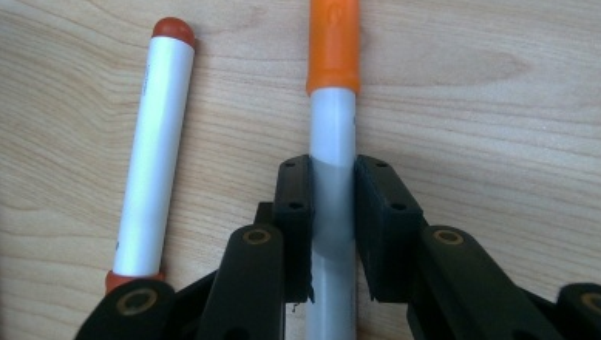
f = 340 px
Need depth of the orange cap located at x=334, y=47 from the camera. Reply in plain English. Seen from the camera, the orange cap located at x=334, y=47 lies at a depth of 3.6 inches.
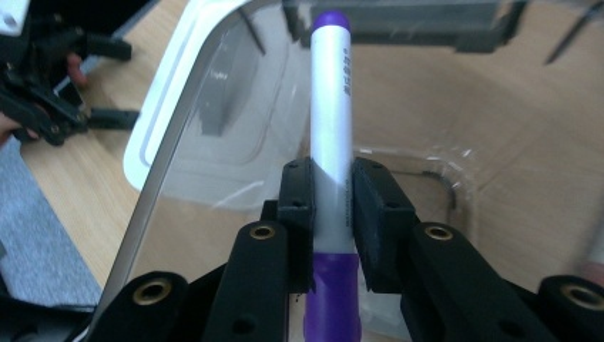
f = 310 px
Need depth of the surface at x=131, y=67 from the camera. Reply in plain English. Seen from the camera, the surface at x=131, y=67 lies at a depth of 13.7 inches.
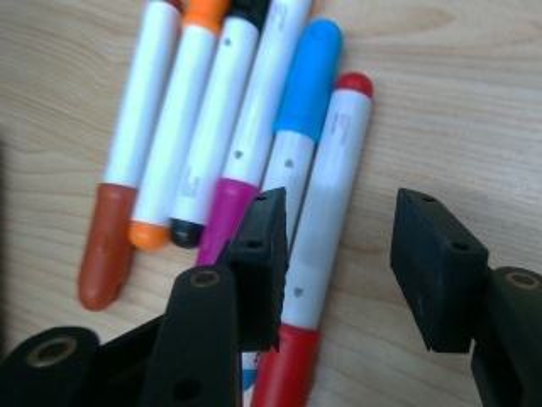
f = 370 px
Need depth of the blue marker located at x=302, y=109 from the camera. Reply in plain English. Seen from the camera, the blue marker located at x=302, y=109 lies at a depth of 5.1 inches.
